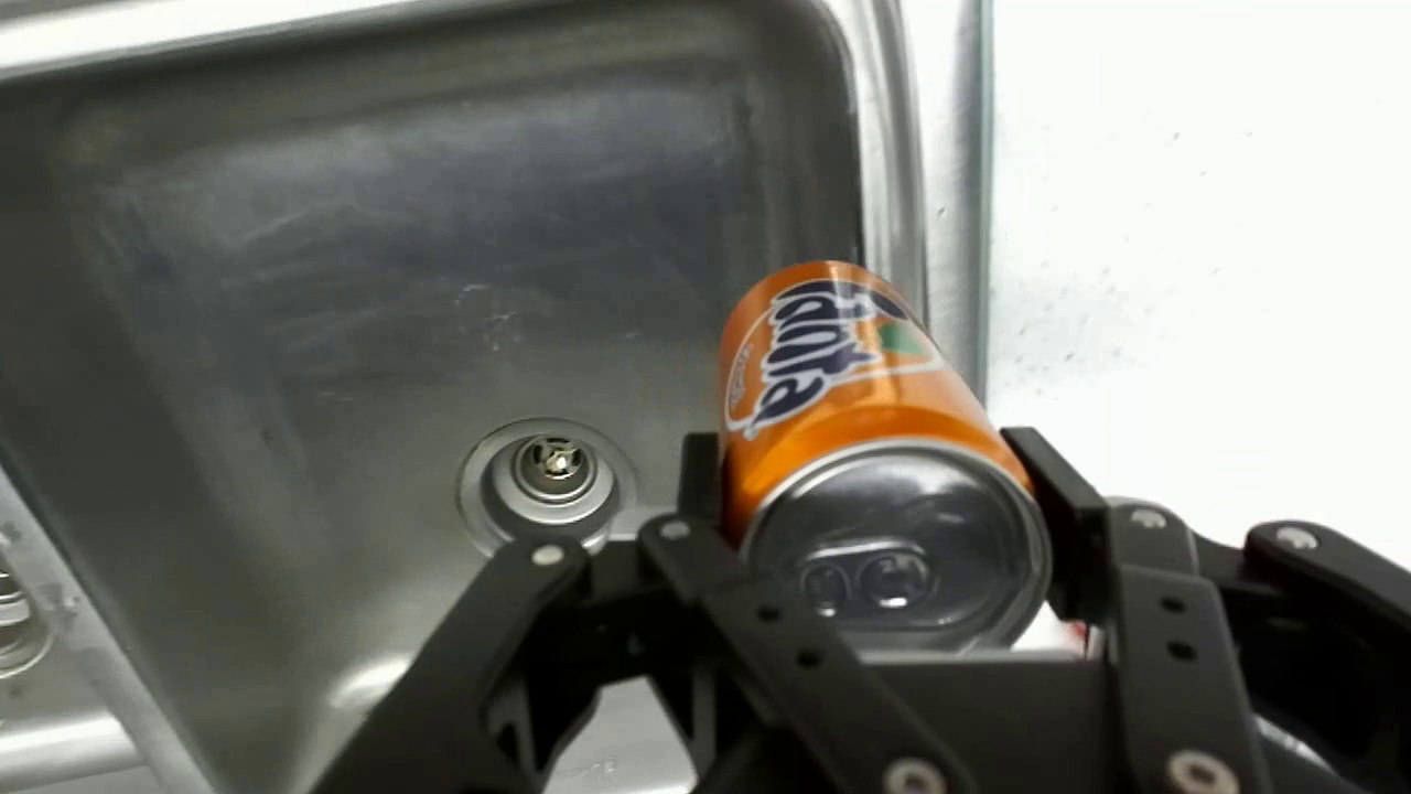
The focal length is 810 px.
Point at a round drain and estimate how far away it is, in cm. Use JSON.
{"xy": [546, 475], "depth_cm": 53.1}
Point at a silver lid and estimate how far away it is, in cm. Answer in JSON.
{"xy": [898, 530], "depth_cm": 13.4}
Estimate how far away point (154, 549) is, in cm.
40.0
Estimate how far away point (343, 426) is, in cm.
47.5
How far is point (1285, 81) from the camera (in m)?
0.309
